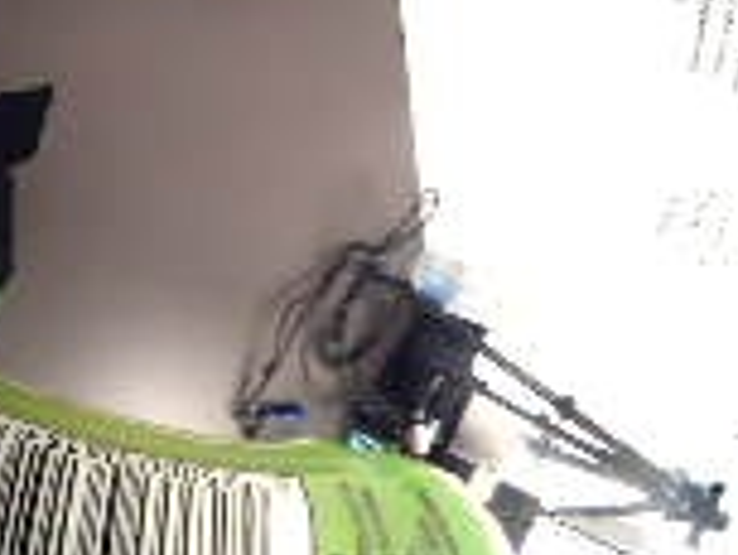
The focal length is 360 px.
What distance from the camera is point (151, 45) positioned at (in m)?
0.177

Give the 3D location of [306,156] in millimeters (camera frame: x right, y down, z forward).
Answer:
(-60, -113, 331)

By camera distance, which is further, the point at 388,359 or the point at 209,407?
the point at 388,359

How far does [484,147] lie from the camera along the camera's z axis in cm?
45.0

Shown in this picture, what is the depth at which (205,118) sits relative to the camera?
0.757 feet

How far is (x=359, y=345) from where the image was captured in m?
0.548

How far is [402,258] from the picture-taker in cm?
58.2

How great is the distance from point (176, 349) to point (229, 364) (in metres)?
0.067

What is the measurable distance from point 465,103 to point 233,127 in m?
0.298

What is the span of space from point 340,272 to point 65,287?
0.295 metres

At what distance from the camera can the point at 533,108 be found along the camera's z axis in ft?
1.229

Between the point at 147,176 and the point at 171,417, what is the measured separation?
201mm

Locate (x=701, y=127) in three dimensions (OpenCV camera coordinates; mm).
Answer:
(336, -157, 263)

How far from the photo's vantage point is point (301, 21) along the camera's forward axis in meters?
0.262

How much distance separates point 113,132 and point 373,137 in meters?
0.290

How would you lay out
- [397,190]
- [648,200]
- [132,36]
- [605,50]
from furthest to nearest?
1. [397,190]
2. [648,200]
3. [605,50]
4. [132,36]

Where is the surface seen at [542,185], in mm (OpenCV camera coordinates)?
(226, -122, 438)

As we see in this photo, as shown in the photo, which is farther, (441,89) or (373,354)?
(373,354)

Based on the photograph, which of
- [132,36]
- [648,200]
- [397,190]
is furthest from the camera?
[397,190]

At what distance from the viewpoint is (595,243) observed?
0.448 meters

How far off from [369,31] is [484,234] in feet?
1.144

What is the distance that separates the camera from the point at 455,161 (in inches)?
19.48

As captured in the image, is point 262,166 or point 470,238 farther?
point 470,238
